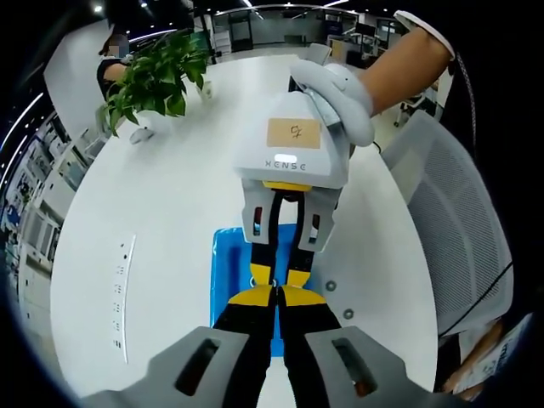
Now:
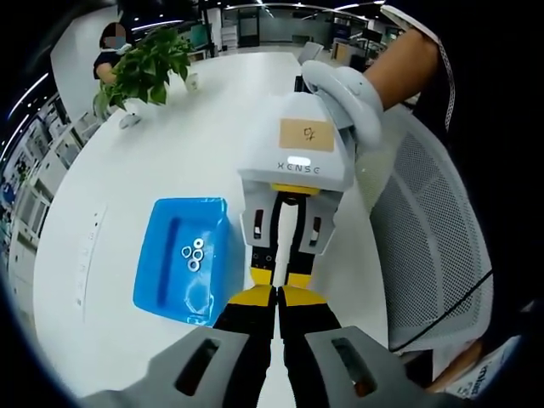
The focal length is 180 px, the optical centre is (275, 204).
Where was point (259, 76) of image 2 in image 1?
[274, 82]
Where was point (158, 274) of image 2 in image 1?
hidden
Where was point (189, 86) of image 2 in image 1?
[203, 95]
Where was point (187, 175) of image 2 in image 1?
[233, 196]
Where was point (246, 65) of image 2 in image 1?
[255, 71]
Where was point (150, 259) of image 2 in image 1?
[220, 298]
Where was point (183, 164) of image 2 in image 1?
[224, 183]
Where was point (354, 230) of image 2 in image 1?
[405, 238]
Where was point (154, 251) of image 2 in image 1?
[222, 288]
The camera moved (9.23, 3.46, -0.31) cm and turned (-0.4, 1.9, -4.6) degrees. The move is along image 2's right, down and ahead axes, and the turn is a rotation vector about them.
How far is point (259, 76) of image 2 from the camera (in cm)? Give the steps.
In image 1: (274, 82)
Lens distortion: too large to triangulate
Estimated depth ~ 68.3 cm
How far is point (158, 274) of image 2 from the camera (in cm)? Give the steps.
In image 1: hidden, so can't triangulate
Estimated depth ~ 21.5 cm
